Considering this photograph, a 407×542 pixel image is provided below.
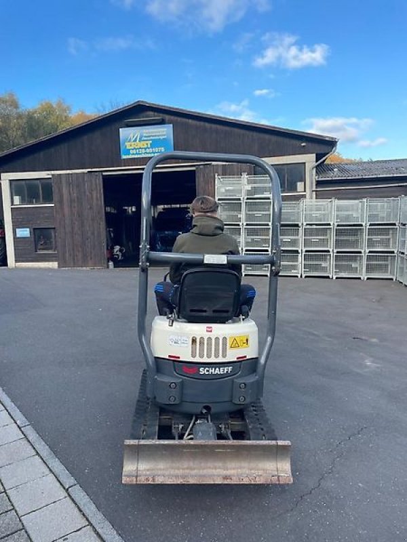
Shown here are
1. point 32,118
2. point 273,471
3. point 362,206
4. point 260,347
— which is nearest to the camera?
point 273,471

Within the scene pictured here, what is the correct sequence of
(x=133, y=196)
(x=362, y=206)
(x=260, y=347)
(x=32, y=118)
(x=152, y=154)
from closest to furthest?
(x=260, y=347) → (x=362, y=206) → (x=152, y=154) → (x=133, y=196) → (x=32, y=118)

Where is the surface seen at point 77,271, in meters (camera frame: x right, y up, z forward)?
(-5.38, -0.01, 16.16)

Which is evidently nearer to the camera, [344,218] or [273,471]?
[273,471]

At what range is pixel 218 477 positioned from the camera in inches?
92.7

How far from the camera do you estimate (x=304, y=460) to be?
9.78 ft

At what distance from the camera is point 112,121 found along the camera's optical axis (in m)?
16.7

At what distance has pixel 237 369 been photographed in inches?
109

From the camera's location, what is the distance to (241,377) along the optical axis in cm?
279

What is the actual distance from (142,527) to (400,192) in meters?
16.4

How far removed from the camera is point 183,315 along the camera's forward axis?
275 centimetres

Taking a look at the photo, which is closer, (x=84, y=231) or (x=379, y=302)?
(x=379, y=302)

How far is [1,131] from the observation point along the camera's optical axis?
32188 millimetres

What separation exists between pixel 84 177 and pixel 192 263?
15742 mm

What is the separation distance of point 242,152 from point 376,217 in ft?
20.4

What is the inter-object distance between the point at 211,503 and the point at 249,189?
11233 millimetres

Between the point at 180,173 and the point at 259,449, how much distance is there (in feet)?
57.6

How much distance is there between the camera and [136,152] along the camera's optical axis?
1652 cm

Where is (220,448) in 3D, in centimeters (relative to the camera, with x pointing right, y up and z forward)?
(11, -111, 236)

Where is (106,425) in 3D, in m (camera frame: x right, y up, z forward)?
(-0.89, -1.42, 3.47)

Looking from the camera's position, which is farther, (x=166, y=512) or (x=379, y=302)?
(x=379, y=302)

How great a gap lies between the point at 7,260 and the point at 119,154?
8.13 metres

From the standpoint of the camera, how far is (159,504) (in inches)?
98.1
